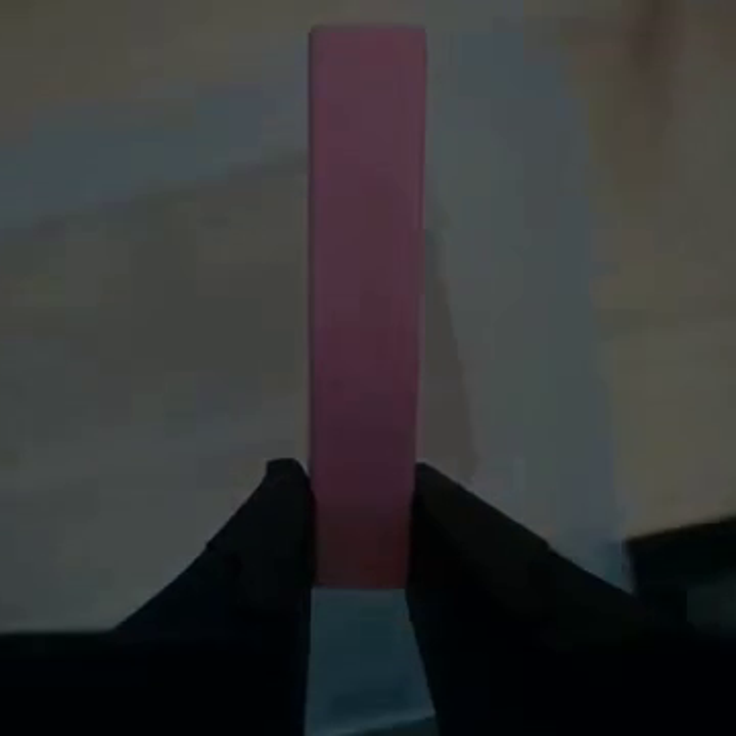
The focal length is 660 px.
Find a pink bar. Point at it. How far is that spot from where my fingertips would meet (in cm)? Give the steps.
Where the fingertips would meet: at (360, 490), depth: about 11.0 cm
Pink bar: at (364, 60), depth: about 8.3 cm
Forward = object depth - fingertip depth = 8.3 - 11.0 = -2.7 cm
Right of the fingertips: about -0.2 cm
Down from the fingertips: about -5.9 cm
Straight-line distance = sqrt(forward^2 + right^2 + down^2) = sqrt((-2.7)^2 + (-0.2)^2 + (-5.9)^2) = 6.5 cm
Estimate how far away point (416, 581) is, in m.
0.087
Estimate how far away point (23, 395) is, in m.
0.191
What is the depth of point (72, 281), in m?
0.183
